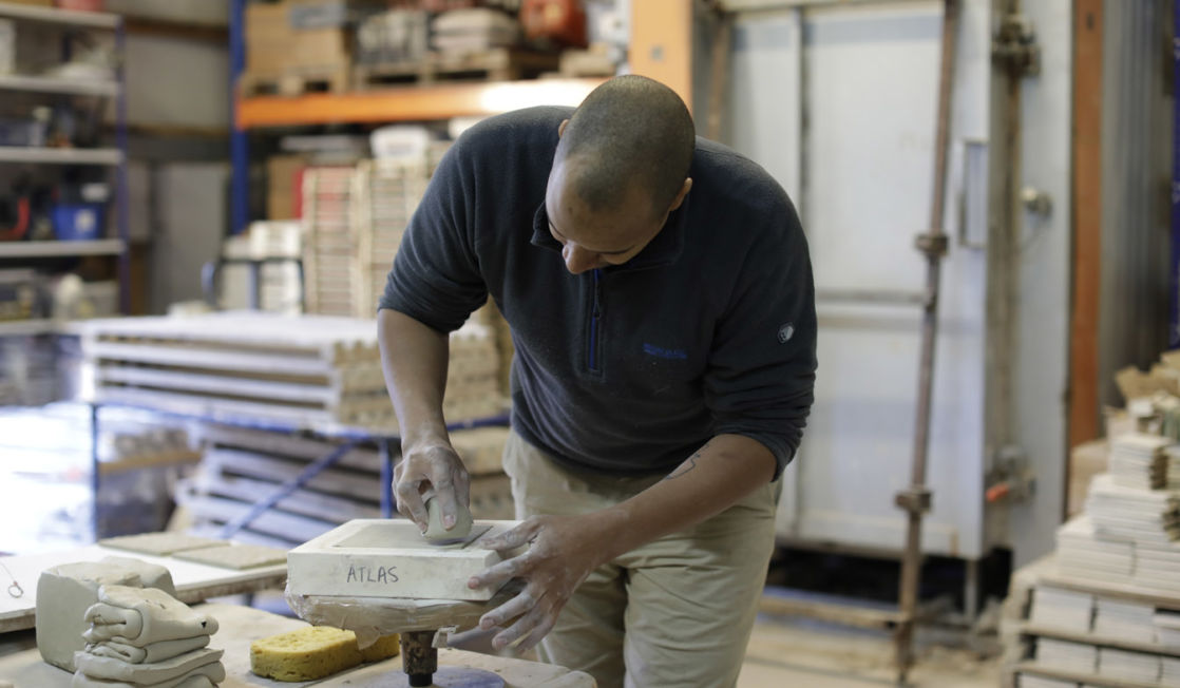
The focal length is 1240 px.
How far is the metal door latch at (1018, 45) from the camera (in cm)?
520.7
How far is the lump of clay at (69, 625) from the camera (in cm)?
234.8
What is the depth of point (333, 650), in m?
2.375
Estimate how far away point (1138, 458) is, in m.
4.332
